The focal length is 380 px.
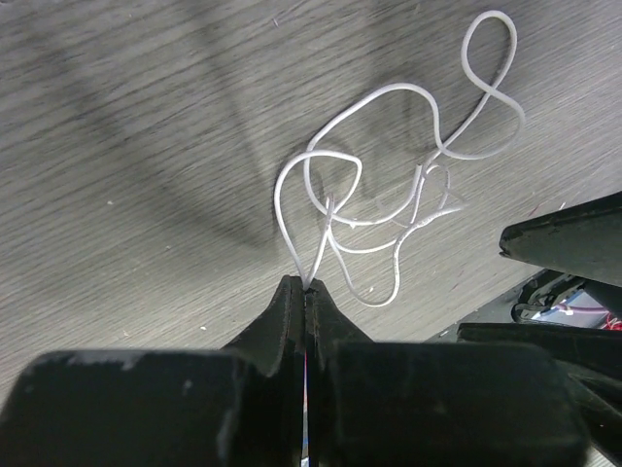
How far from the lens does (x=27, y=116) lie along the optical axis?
0.279 ft

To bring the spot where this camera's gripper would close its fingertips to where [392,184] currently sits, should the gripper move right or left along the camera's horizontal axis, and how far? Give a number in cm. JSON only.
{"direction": "right", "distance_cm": 3.7}

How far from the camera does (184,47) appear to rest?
3.57 inches

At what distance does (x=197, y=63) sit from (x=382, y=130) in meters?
0.070

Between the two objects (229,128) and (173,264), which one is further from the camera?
(173,264)

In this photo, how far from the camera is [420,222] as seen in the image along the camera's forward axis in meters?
0.189

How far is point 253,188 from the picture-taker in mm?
129

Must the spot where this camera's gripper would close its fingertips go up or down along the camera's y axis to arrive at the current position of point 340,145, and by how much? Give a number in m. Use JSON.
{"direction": "up", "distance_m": 0.050}

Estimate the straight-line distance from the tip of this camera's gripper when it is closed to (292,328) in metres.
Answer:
0.059

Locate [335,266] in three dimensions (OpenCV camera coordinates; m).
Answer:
(0.011, 0.015, 0.183)

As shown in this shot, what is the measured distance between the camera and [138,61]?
0.088 metres

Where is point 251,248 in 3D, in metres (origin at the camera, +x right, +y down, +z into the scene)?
(-0.024, 0.005, 0.148)

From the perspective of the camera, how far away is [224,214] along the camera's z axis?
0.130m

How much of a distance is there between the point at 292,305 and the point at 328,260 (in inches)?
2.79

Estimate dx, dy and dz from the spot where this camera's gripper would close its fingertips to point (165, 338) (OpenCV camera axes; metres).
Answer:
(-0.058, 0.025, 0.011)

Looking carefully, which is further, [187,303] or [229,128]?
[187,303]

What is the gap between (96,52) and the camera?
0.083 meters

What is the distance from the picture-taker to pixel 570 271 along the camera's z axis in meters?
0.139

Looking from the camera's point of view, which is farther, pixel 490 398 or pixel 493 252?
pixel 493 252

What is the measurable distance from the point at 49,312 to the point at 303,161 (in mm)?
98

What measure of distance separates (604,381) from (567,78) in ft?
0.456

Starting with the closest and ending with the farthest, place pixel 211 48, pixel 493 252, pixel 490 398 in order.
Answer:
pixel 490 398 < pixel 211 48 < pixel 493 252

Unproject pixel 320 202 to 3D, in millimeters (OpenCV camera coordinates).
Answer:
(3, -13, 149)

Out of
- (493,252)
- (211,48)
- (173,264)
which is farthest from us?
(493,252)

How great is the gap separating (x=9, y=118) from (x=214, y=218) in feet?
0.199

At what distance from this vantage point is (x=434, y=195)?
18.2 cm

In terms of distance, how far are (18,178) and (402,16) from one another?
113 mm
